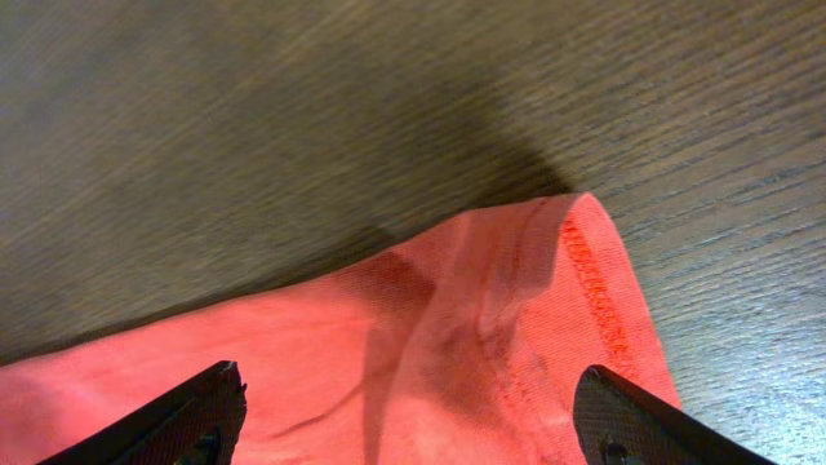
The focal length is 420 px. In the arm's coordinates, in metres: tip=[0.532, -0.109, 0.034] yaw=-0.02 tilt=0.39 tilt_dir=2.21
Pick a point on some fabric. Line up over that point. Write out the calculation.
Fabric: at (457, 359)
Spot straight below the gripper: (425, 353)
Offset right in the picture ≈ 0.008 m
Offset up in the picture ≈ -0.002 m
Picture right, in the arm's axes = (cos(yaw), sin(yaw)) = (cos(-0.02), sin(-0.02)) = (1.000, -0.020)
Picture up, in the arm's axes = (-sin(yaw), cos(yaw)) = (0.020, 1.000)
Move = offset right × picture right + offset up × picture up = 0.008 × (1.000, -0.020) + (-0.002) × (0.020, 1.000) = (0.008, -0.002) m
Goal = tip + move = (0.532, -0.109) + (0.008, -0.002) = (0.540, -0.111) m
Distance to move = √(0.008² + (-0.002)²) = 0.008 m
Lined up to begin with (within 0.02 m)? 0.008 < 0.02, so yes
